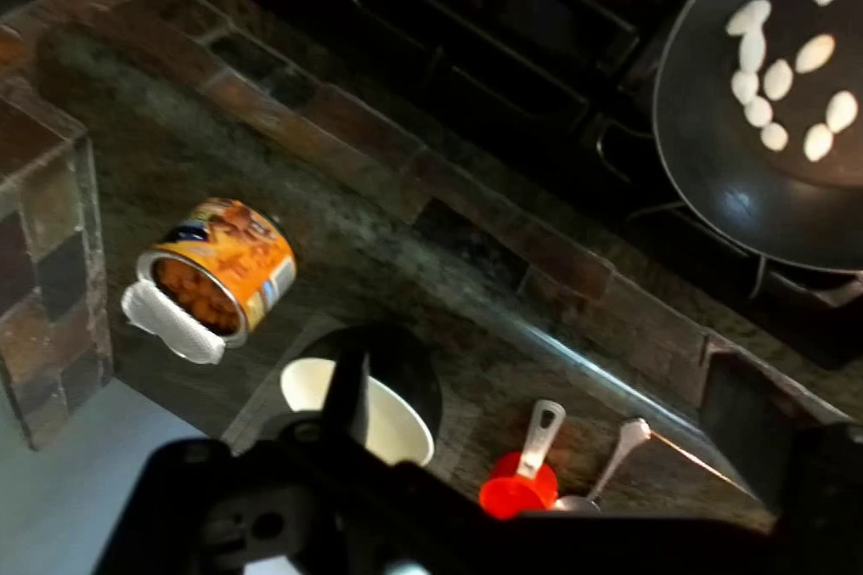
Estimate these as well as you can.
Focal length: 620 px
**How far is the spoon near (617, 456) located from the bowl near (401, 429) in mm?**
151

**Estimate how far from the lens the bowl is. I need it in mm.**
427

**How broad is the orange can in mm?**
79

